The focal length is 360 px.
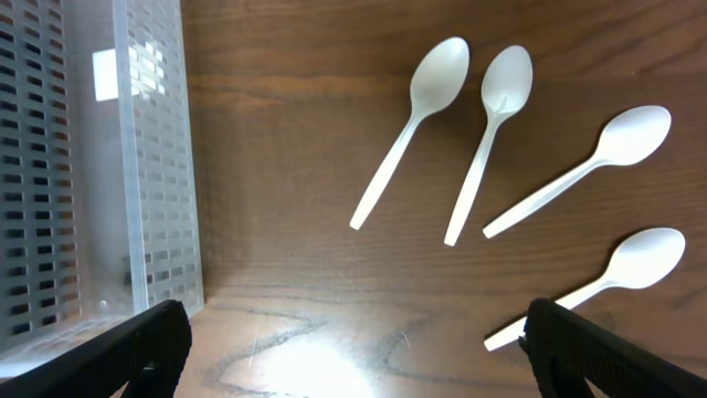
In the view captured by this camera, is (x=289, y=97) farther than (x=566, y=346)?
Yes

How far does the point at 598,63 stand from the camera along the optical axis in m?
0.279

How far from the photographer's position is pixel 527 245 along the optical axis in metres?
0.276

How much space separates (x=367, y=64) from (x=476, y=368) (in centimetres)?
25.7

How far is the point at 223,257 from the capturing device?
29.9 centimetres

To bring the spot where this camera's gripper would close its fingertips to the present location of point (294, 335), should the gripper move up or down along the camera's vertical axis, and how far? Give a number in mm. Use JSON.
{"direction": "down", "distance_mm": 77}

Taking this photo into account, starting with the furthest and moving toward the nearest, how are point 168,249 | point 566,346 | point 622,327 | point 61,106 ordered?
point 61,106
point 622,327
point 168,249
point 566,346

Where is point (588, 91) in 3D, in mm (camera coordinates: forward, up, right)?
(278, 83, 186)

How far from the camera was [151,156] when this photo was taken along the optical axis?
239mm

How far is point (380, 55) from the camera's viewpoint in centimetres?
29.5

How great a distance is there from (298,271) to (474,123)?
0.185 meters

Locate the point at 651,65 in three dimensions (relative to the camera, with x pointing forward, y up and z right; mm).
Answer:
(275, 102, 233)

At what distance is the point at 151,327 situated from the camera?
0.260 ft

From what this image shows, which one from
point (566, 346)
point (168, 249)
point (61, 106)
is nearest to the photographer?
point (566, 346)

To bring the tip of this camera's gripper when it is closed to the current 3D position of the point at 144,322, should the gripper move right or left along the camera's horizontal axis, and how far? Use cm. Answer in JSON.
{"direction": "left", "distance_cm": 4.5}

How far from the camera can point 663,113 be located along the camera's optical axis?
0.889 feet

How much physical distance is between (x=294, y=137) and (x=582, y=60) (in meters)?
0.238

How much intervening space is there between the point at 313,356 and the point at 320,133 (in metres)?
0.181

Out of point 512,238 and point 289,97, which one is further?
point 289,97

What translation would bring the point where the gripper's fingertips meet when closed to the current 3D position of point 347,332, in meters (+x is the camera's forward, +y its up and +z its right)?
(0.191, -0.073, -0.002)

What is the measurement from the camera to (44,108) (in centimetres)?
28.5

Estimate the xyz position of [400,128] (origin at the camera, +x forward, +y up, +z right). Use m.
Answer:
(0.290, 0.055, 0.041)

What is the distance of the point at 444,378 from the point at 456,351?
0.93 inches

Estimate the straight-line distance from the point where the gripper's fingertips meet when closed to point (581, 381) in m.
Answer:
0.055

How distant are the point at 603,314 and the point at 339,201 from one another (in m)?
0.219

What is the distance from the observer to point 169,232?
251 millimetres

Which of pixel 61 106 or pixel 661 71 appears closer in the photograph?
pixel 661 71
